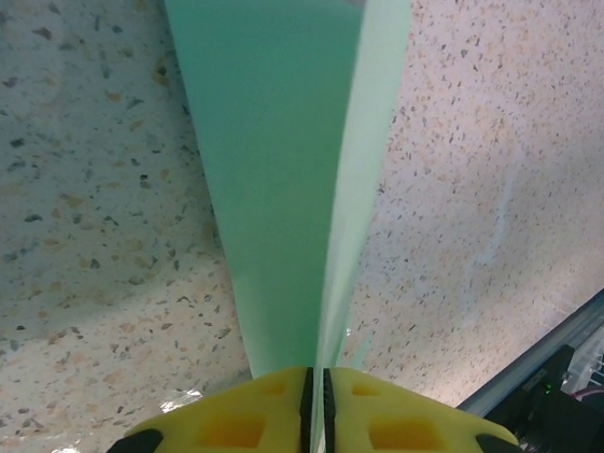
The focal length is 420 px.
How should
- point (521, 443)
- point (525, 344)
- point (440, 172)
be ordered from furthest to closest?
point (521, 443) → point (525, 344) → point (440, 172)

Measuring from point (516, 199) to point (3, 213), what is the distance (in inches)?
9.78

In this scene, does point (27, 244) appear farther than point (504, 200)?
No

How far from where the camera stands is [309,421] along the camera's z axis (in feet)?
0.227

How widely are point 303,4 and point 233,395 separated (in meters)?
0.098

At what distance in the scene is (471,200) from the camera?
0.211 meters

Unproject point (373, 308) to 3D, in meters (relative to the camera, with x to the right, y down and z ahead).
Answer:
(0.032, 0.036, 0.185)

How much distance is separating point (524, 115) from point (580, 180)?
13.7cm

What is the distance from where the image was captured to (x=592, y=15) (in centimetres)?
23.2

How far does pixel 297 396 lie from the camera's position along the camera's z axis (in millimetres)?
73

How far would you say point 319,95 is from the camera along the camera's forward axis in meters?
0.125

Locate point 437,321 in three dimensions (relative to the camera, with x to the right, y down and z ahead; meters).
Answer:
(0.076, 0.053, 0.232)

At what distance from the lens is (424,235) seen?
192 millimetres

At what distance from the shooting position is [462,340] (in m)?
0.264

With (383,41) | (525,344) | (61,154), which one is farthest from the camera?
(525,344)

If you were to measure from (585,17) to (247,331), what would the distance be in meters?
0.247

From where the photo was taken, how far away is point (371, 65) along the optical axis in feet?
0.446

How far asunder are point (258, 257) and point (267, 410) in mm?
65

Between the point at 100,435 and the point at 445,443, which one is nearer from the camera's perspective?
the point at 445,443

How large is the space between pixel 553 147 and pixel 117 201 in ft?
0.854

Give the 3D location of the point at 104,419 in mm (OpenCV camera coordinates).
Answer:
(-55, 54, 116)

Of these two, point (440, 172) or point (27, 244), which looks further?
point (440, 172)

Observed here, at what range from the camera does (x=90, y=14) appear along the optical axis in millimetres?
84
